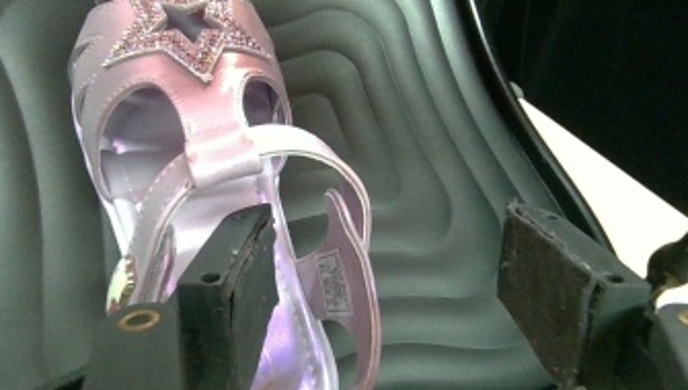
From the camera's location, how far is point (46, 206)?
0.158 m

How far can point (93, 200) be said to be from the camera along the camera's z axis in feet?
0.537

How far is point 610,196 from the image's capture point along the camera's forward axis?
1.476ft

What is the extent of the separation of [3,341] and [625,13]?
5.124 ft

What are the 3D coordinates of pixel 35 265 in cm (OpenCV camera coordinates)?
(-10.6, 2.4, 15.1)

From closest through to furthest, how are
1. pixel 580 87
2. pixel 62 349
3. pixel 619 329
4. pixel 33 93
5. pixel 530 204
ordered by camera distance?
1. pixel 619 329
2. pixel 62 349
3. pixel 33 93
4. pixel 530 204
5. pixel 580 87

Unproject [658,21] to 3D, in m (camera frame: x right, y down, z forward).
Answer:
(0.850, -0.469, 1.220)

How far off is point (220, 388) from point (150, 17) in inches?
4.61

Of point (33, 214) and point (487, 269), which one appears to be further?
point (487, 269)

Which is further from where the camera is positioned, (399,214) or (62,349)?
(399,214)

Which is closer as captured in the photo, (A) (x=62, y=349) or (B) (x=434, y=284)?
(A) (x=62, y=349)

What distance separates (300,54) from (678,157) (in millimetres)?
1445

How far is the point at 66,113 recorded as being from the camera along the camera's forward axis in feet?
0.562

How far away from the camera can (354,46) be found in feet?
0.743

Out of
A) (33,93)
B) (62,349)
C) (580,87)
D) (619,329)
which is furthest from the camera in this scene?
(580,87)

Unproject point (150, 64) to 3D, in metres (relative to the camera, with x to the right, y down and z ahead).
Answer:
(-0.056, -0.038, 0.129)

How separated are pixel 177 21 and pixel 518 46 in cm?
168.2

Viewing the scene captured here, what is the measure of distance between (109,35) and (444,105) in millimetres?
152

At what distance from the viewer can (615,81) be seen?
136.8 cm

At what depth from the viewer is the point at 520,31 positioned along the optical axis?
1.579m

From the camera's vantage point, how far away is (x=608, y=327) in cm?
7.3

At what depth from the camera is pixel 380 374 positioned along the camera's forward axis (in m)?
0.168
